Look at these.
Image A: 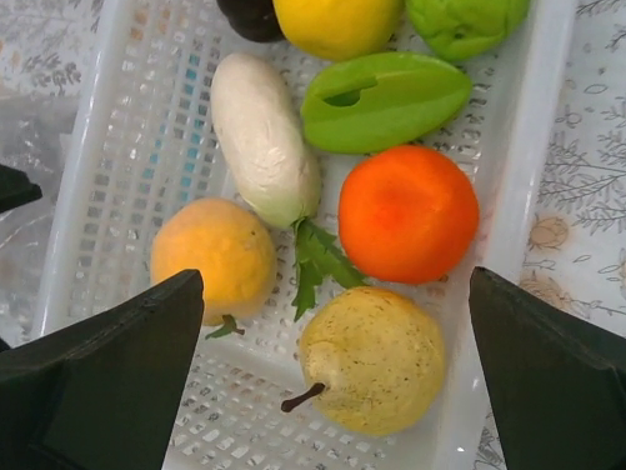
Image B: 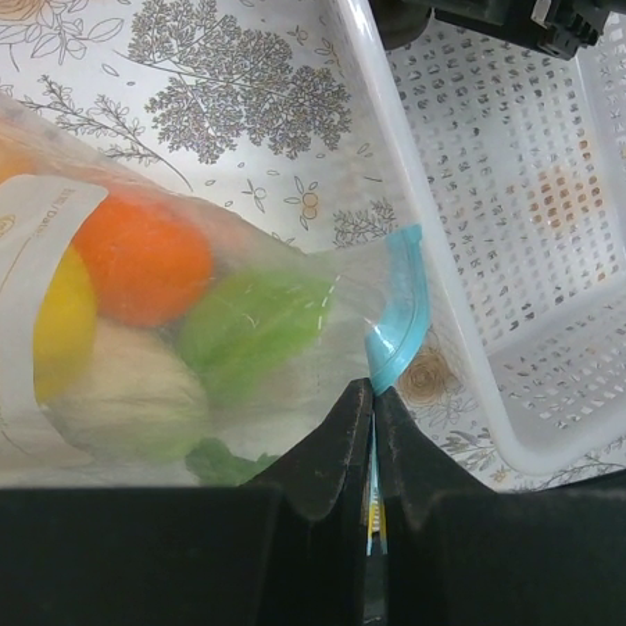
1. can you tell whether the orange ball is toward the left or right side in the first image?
right
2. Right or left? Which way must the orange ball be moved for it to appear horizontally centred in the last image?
right
